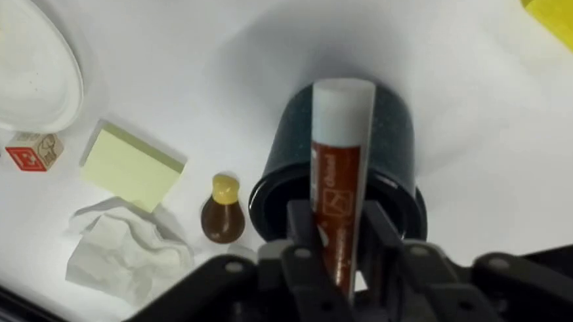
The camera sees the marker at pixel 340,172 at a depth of 5.8 inches.
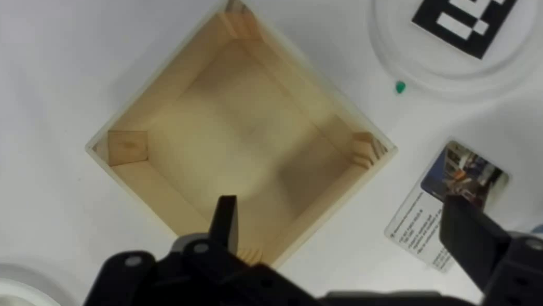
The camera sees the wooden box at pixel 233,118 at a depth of 10.7 inches.
